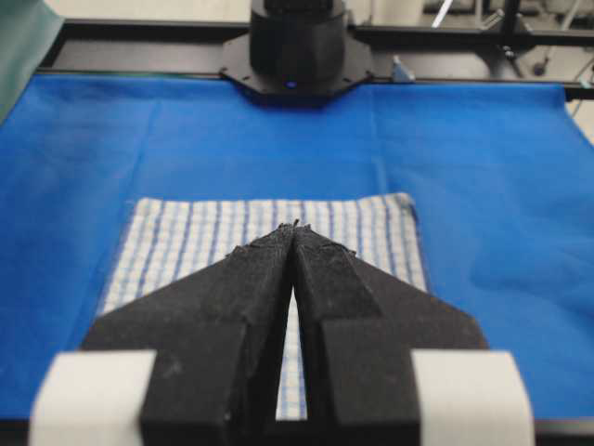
1. Q: distance between the spot at pixel (32,369) and the spot at pixel (137,35)?
(A) 3021 mm
(B) 5790 mm
(C) 1577 mm
(D) 823 mm
(D) 823 mm
2. Q: distance between the spot at pixel (133,323) and the spot at pixel (470,111)?
(A) 680 mm
(B) 2485 mm
(C) 4749 mm
(D) 1300 mm
(A) 680 mm
3. Q: distance between the spot at pixel (126,319) and the spot at pixel (289,386)?
(A) 117 mm
(B) 338 mm
(C) 199 mm
(B) 338 mm
4. Give me the range from the camera to the spot at pixel (289,386).
(A) 1411 mm
(B) 767 mm
(C) 417 mm
(C) 417 mm
5. how about the spot at pixel (470,111), is it farther than 1000 mm from the camera
(A) Yes
(B) No
(B) No
6. Is the spot at pixel (126,319) farther from the camera than the spot at pixel (137,35), or is it the other way around?
(A) the spot at pixel (137,35)
(B) the spot at pixel (126,319)
(A) the spot at pixel (137,35)
